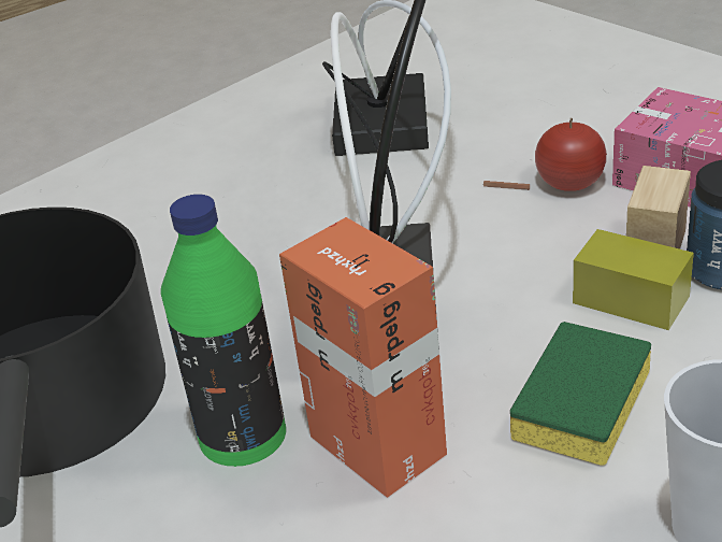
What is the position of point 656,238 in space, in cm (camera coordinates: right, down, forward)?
(25.1, -2.8, 96.1)

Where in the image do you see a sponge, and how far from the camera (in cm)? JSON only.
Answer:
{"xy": [580, 393], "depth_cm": 82.9}

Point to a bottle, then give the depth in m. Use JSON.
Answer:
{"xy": [221, 340], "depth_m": 0.774}

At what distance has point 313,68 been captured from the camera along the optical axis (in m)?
1.37

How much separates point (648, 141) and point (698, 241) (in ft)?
0.48

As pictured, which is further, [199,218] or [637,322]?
[637,322]

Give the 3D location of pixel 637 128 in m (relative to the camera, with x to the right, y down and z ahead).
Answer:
(0.258, -0.133, 1.058)

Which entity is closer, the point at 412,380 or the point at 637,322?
the point at 412,380

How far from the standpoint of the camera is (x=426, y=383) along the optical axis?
0.78m

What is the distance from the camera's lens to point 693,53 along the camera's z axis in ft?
4.29

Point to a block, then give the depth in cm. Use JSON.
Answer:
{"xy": [632, 279], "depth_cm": 91.1}

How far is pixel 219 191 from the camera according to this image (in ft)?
3.81

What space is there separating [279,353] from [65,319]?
0.673ft

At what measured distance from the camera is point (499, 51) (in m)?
1.36

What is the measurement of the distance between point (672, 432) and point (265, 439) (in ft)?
0.99

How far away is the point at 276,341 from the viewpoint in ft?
3.15

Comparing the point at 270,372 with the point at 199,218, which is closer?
the point at 199,218

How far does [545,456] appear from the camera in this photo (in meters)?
0.82

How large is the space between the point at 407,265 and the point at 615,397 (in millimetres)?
201

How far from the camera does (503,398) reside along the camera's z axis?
87.5cm
